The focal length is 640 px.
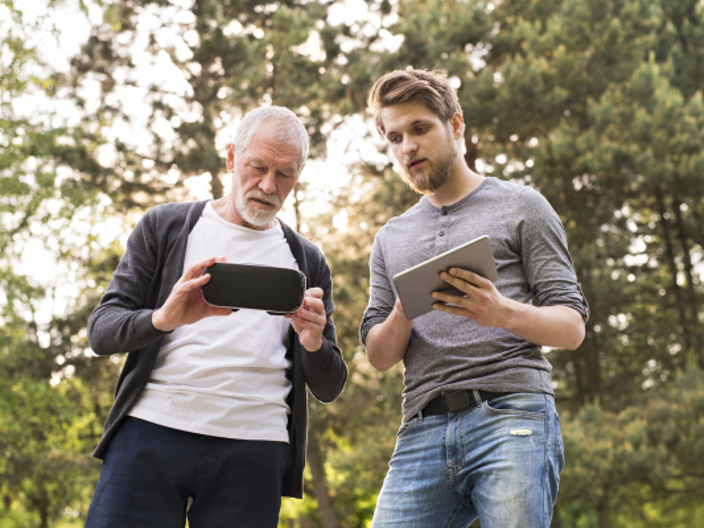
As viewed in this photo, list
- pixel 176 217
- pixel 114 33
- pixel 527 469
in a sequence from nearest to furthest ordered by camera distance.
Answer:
1. pixel 527 469
2. pixel 176 217
3. pixel 114 33

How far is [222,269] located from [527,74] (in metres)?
7.83

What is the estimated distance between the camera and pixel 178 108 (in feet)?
36.3

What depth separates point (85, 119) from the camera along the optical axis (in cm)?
1085

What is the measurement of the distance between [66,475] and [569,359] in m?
8.59

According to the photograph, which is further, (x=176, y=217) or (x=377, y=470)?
(x=377, y=470)

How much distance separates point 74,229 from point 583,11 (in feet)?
27.7

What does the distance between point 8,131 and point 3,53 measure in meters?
1.72

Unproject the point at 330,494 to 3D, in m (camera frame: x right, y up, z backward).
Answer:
(-0.36, -3.97, -11.08)

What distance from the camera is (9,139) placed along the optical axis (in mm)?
9212

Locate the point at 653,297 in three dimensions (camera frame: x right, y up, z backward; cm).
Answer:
(564, -63, -1194)

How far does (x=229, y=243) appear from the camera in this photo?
7.05ft

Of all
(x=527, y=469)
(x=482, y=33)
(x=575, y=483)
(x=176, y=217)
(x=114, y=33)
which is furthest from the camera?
(x=114, y=33)

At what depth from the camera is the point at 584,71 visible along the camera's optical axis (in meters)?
9.41

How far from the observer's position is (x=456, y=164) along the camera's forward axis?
2226 mm

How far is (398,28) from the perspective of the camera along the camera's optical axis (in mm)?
9653

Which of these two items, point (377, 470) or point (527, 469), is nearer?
point (527, 469)

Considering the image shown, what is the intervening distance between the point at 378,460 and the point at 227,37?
7118 mm

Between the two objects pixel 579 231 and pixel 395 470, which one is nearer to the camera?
pixel 395 470

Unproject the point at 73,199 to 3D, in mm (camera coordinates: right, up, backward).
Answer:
(-4136, 951, -9613)

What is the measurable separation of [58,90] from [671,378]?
11.4 meters

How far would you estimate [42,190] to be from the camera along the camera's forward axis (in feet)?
32.8

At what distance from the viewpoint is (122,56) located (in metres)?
11.3
